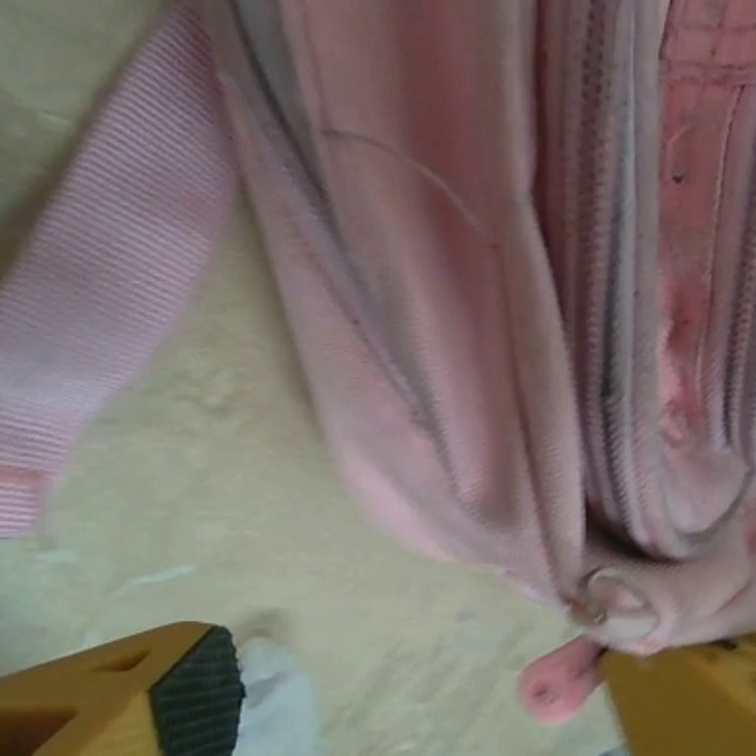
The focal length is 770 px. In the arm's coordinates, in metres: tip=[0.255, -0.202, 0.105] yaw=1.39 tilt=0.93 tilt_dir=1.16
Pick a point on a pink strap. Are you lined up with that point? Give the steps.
Pink strap: at (84, 336)
Spot straight below the gripper: (103, 382)
Offset right in the picture ≈ 0.000 m
Offset up in the picture ≈ 0.010 m
Picture right, in the arm's axes = (cos(yaw), sin(yaw)) = (cos(1.39), sin(1.39)) = (0.180, 0.984)
Picture up, in the arm's axes = (-sin(yaw), cos(yaw)) = (-0.984, 0.180)
Move = offset right × picture right + offset up × picture up = 0.000 × (0.180, 0.984) + 0.010 × (-0.984, 0.180) = (-0.010, 0.002) m
New position = tip + move = (0.255, -0.202) + (-0.010, 0.002) = (0.245, -0.200) m
Distance to move = √((-0.010)² + 0.002²) = 0.010 m
Lined up (within 0.02 m)? 0.010 < 0.02, so yes
